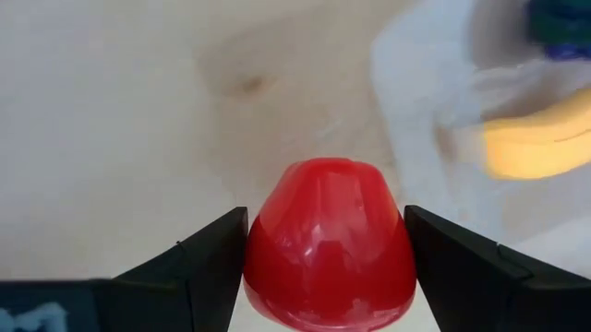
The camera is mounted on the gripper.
Which way, left or right in the camera view, would the red fruit at (331, 275) need to slide to close the horizontal gap with the banana?
1. right 2. left

1. right

If I'm looking into the lens and want the banana moved next to the red fruit at (331, 275), do I move it to my left or right?
1. left 2. right

2. right

Suppose the image is mirrored top-to-bottom; is the banana then positioned higher in it than the red fruit at (331, 275)?
1. no 2. yes

1. no

Ranked by vertical place in the image, with rank 1 nearest the top edge, which of the banana or the red fruit at (331, 275) has the higher-numbered rank?
1. the red fruit 2. the banana

1. the red fruit

